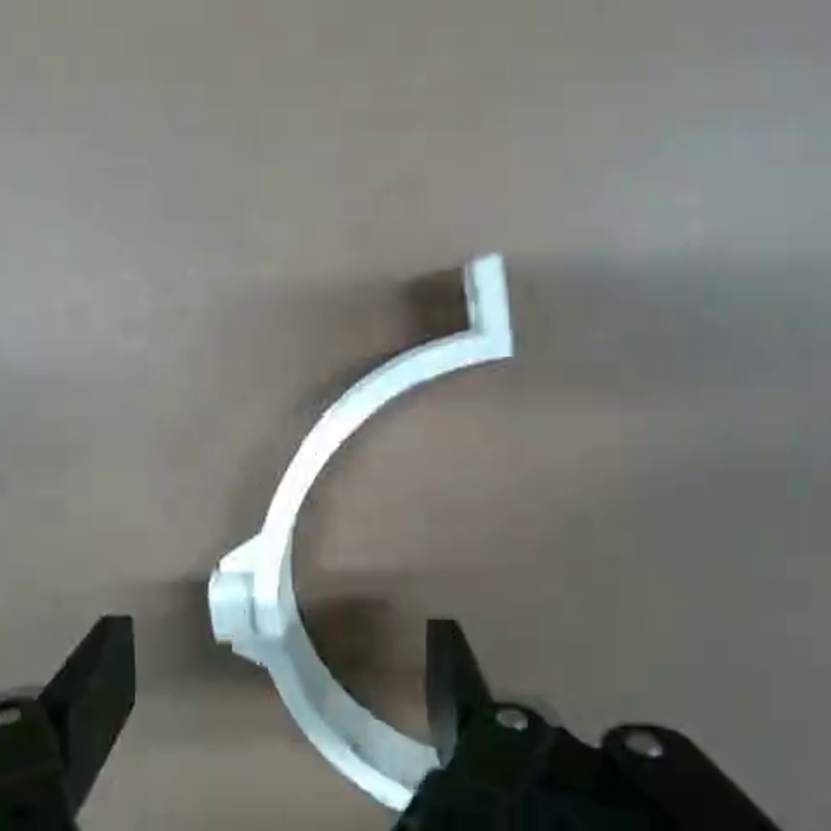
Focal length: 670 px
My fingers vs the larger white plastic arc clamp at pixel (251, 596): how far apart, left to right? Left 7 millimetres.
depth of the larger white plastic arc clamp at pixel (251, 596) Around 156 millimetres.
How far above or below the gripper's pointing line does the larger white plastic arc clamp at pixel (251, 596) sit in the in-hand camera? Up 11 millimetres.
